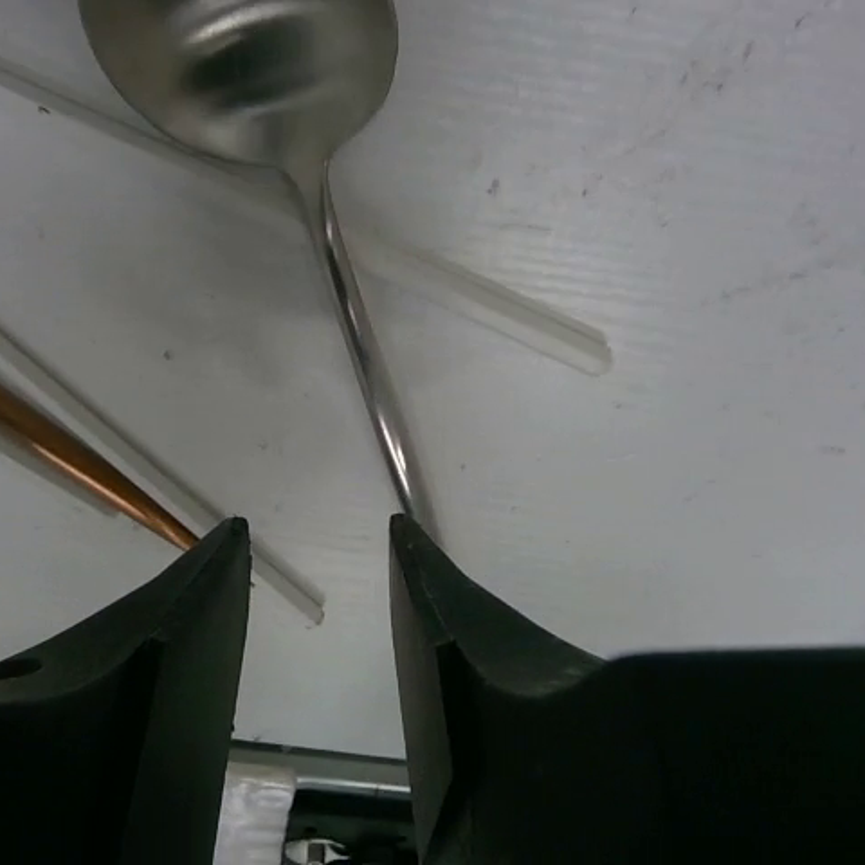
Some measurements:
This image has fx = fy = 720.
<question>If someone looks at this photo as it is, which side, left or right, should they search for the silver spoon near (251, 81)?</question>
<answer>left</answer>
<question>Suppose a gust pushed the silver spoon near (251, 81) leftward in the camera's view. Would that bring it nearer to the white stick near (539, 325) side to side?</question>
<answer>no</answer>
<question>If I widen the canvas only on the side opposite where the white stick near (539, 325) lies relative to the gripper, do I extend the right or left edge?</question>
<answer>left</answer>
